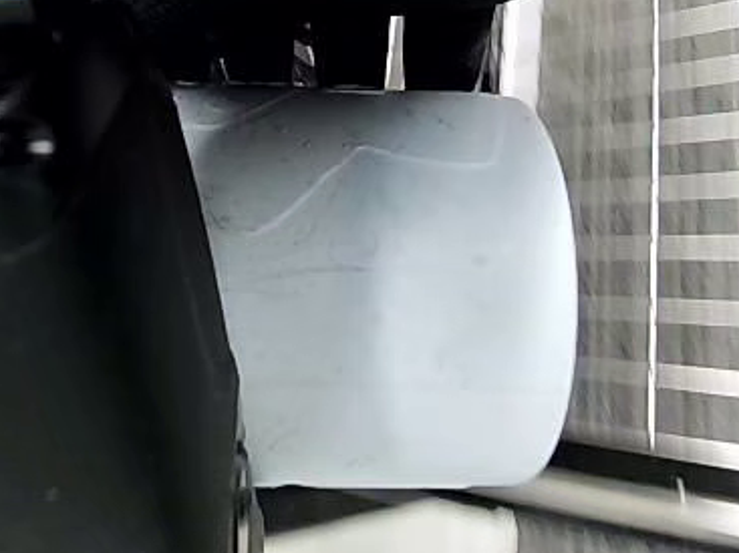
Distance of the cup seen at <399, 298> from camera < 10 centimeters? Write 1 for yes and 0 for no. 1
Less than 5.4 centimeters from the camera: is that where the point at <480, 350> is? Write 1 for yes and 0 for no. 0
What's the camera's distance to the point at <152, 73>? 5.7 centimeters.
Of the point at <417, 356> and the point at <186, 298>, which sits deeper in the scene? The point at <417, 356>.
